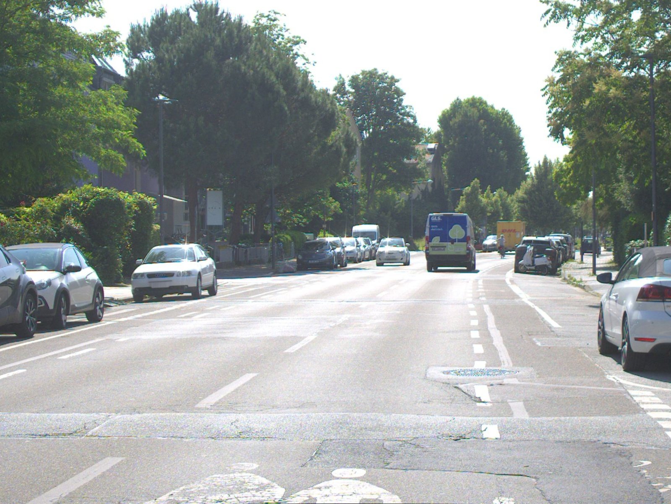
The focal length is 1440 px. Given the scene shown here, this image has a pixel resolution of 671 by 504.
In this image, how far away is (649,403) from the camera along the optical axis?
1284 centimetres

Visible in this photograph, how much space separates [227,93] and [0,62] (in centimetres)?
2721

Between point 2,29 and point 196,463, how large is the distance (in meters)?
29.8

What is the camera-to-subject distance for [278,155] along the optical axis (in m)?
66.0

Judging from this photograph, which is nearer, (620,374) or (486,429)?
(486,429)

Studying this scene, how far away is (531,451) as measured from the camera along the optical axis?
10.1 metres

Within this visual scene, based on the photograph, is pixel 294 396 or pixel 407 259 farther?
pixel 407 259

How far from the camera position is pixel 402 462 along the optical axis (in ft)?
31.1

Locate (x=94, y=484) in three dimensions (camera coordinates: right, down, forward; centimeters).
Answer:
(-142, 136, 846)

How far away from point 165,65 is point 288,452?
56611mm

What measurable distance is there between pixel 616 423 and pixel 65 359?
880 cm

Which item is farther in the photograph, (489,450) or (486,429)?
(486,429)

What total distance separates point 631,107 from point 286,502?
87.9 ft

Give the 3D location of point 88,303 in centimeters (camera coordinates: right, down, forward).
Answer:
(-440, 92, 2564)

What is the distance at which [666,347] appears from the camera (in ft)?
50.2

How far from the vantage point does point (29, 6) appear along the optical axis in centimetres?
3670

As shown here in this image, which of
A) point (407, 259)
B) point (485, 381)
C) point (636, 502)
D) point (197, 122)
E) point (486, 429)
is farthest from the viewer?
point (407, 259)

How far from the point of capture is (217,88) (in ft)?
215

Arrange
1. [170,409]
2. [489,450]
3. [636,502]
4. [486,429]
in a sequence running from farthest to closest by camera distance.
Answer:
[170,409] > [486,429] > [489,450] > [636,502]

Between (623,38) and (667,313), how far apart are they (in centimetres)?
2338

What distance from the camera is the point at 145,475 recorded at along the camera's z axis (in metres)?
8.91

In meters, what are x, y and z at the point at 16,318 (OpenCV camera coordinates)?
(-4.71, 0.97, 21.22)

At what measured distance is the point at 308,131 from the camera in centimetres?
7042
